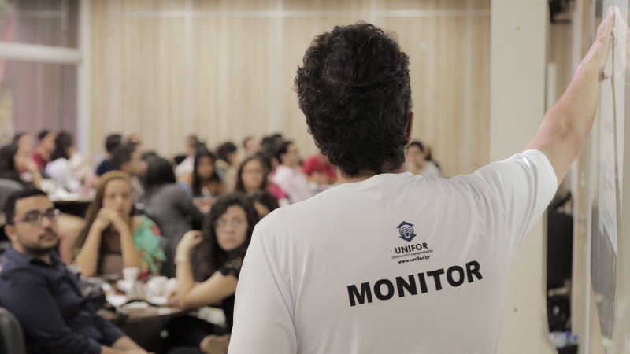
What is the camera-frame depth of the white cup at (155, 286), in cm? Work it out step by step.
Opposite edges: (146, 285), (165, 285)
Real size across the line of sight ≈ 11.5 cm
Apparent size = 165 − 146 = 19 px
Focal length ≈ 880 px
Depth = focal length × real size / apparent size = 880 × 11.5 / 19 = 532.6 cm
